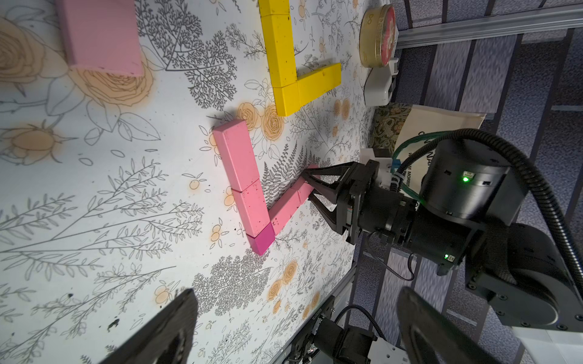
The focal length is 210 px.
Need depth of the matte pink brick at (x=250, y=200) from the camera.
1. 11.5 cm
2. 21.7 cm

2. 21.7 cm

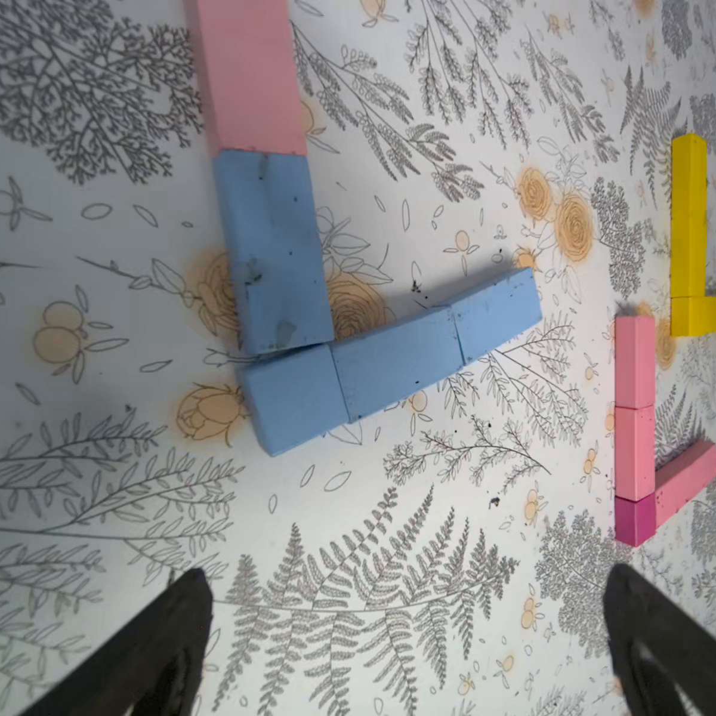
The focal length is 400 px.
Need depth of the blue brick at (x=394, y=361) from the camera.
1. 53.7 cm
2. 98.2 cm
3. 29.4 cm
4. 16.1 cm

4. 16.1 cm

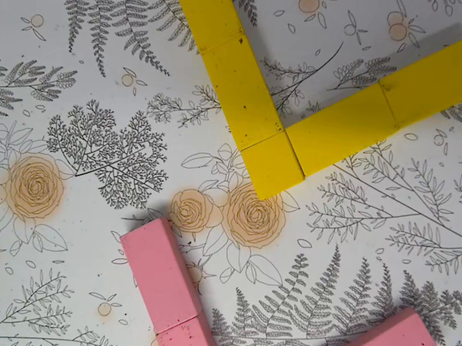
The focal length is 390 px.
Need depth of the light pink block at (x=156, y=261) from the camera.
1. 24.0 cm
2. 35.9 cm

1. 24.0 cm

